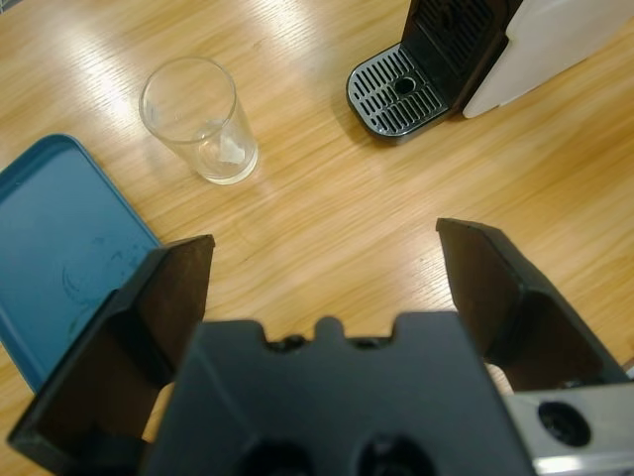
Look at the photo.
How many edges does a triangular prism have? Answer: Nine edges
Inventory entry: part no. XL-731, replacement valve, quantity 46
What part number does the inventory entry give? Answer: XL-731
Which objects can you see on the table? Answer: A glass, a blue tray, and a machine with a drip tray
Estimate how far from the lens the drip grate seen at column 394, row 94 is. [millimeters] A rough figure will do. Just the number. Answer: 269
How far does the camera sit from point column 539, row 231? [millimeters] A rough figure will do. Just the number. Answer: 273
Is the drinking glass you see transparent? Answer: Yes, it's clear.
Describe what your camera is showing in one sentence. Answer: My open gripper is above a wooden surface with a clear glass, a blue tray, and a black and white machine with a slotted drip tray.
